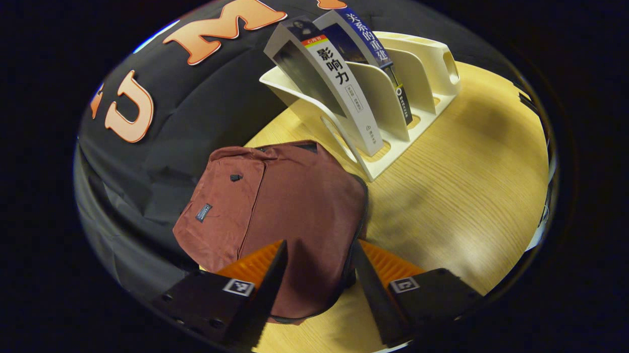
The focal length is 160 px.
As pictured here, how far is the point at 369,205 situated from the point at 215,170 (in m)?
0.368

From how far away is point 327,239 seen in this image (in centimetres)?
17.4

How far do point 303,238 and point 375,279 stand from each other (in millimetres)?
124

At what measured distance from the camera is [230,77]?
1.285 feet

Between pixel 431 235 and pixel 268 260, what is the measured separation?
0.177 metres

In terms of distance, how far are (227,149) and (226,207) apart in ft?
0.516

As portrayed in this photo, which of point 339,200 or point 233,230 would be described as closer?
point 339,200

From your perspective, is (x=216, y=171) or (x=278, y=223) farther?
(x=216, y=171)

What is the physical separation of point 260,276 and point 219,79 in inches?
23.68

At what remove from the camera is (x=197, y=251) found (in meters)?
0.234

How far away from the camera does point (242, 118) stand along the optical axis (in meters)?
0.533

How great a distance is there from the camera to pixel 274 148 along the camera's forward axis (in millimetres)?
280

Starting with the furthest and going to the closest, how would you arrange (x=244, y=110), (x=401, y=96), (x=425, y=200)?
(x=244, y=110) → (x=401, y=96) → (x=425, y=200)

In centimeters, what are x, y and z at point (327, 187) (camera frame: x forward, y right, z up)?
(20.4, 1.7, -1.5)

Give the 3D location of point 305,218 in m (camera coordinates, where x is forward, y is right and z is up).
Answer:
(0.201, -0.011, -0.062)

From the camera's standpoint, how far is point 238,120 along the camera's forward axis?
1.730 feet

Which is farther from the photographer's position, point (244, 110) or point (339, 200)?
point (244, 110)

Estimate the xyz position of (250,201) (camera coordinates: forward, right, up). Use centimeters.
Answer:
(26.6, -11.3, -5.0)

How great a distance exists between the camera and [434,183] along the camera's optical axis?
0.171 m

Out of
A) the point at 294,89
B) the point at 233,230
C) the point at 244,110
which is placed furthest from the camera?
the point at 244,110

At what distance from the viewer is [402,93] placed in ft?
0.663

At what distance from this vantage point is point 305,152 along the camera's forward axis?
0.243 m

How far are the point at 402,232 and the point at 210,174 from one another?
1.449ft
